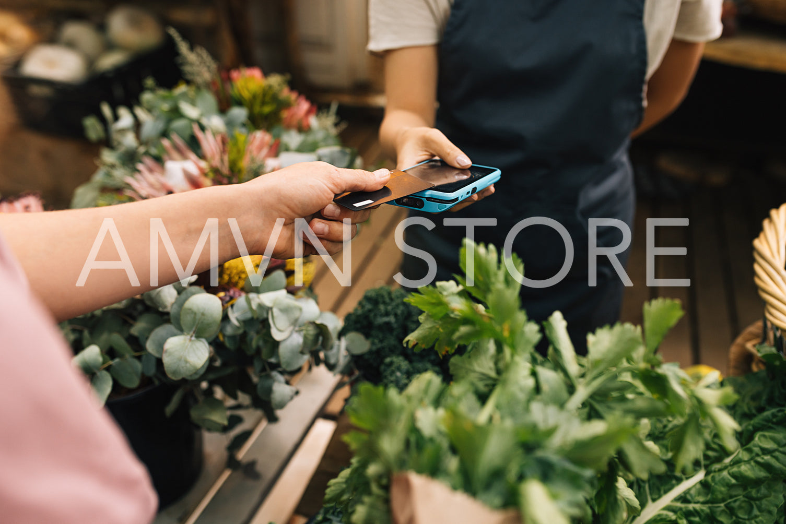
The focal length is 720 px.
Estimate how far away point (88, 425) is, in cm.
37.8
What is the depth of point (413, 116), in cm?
96.5
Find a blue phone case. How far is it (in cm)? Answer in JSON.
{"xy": [445, 198], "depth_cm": 70.5}
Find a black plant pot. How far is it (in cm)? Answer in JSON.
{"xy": [161, 439], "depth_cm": 76.7}
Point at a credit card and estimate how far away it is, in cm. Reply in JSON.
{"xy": [386, 192], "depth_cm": 71.7}
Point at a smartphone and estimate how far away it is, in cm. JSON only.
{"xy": [446, 185], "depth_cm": 73.0}
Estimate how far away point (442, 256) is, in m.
1.001
